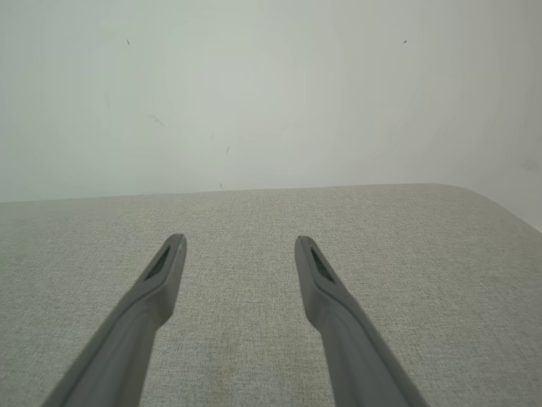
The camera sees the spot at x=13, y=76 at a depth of 0.570 m.
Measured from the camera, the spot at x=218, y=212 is 0.365 m away.
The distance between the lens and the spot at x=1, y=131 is 0.637 m.
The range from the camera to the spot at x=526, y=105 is 0.627 m.
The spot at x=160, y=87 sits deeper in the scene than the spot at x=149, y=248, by 0.305 m.
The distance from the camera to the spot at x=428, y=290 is 0.248 m.
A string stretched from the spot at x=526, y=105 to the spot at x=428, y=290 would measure 0.632 m.
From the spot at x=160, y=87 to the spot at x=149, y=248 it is 0.448 m.
